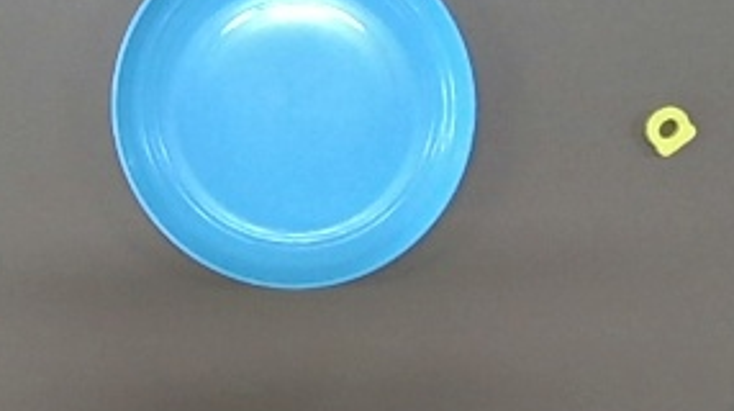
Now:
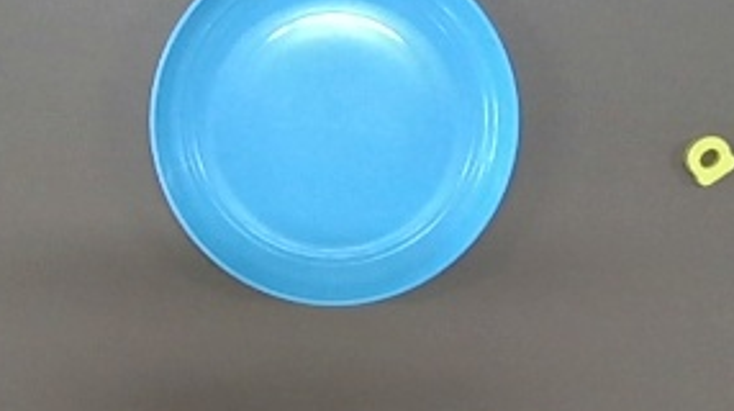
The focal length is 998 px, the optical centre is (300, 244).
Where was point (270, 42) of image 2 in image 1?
[228, 31]
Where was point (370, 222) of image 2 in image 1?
[335, 205]
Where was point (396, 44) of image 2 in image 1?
[351, 28]
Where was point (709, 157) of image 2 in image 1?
[668, 128]
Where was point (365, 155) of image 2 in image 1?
[327, 139]
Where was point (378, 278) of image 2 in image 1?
[344, 260]
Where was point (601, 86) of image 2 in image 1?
[558, 61]
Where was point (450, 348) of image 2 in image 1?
[420, 327]
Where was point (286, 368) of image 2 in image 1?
[259, 353]
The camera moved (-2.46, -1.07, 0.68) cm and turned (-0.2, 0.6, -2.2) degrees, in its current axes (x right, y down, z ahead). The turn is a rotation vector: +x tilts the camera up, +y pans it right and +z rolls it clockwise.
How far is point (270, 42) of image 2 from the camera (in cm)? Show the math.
In image 1: (228, 31)
Lens distortion: small
With the camera's turn undone = (228, 31) rotated by (0.2, -0.6, 2.2) degrees = (226, 24)
Shift in x = 226 − 270 = -44 px
Pixels from centre = 226 − 300 = -74 px
Depth = (focal length × move right − pixels from centre × move ahead) / shift = (998 × (-2.46) − (-74) × 0.68) / (-44) = (-2455.08 − (-50.32)) / (-44) = -2404.76 / (-44) = 54.7 cm
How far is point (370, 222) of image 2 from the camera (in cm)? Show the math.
In image 1: (335, 205)
Lens distortion: small
With the camera's turn undone = (335, 205) rotated by (0.2, -0.6, 2.2) degrees = (326, 203)
Shift in x = 326 − 370 = -44 px
Pixels from centre = 326 − 300 = 26 px
Depth = (focal length × move right − pixels from centre × move ahead) / shift = (998 × (-2.46) − 26 × 0.68) / (-44) = (-2455.08 − 17.68) / (-44) = -2472.76 / (-44) = 56.2 cm
